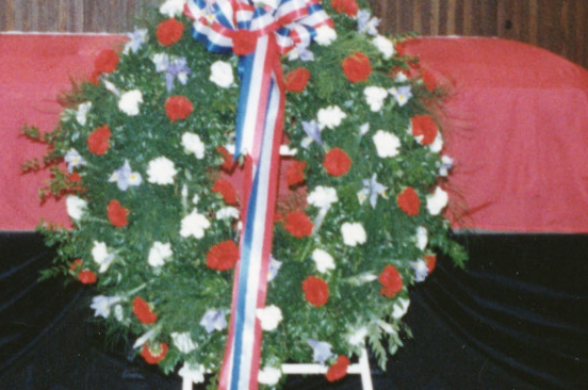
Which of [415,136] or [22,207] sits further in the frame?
[22,207]

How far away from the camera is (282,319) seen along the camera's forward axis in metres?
2.43

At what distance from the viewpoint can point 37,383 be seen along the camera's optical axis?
10.3ft

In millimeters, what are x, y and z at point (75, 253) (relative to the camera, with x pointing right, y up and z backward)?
(-501, -133, -2573)

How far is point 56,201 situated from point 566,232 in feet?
4.57

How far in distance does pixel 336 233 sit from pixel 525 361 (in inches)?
41.0

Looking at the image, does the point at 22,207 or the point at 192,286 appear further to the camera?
the point at 22,207

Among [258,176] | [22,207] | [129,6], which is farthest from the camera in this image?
[129,6]

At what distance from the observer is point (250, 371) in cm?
236

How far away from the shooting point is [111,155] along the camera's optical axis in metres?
2.47

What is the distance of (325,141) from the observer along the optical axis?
2476mm

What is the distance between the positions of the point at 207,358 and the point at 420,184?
1.98 ft

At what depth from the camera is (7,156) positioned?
3018 mm

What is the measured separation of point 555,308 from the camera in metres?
3.21

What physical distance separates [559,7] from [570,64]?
3.83 m

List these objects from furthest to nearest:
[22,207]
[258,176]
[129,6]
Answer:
[129,6] → [22,207] → [258,176]

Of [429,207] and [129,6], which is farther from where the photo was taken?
[129,6]

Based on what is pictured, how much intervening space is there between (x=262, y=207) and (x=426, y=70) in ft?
1.97

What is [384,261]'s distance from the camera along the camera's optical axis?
96.0 inches

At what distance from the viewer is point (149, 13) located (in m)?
2.60

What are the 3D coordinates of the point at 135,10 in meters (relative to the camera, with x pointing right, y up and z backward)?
(-0.96, 1.12, -6.84)

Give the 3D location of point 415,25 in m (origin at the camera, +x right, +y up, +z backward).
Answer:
(0.75, 1.05, -7.01)

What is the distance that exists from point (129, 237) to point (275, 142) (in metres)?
0.37
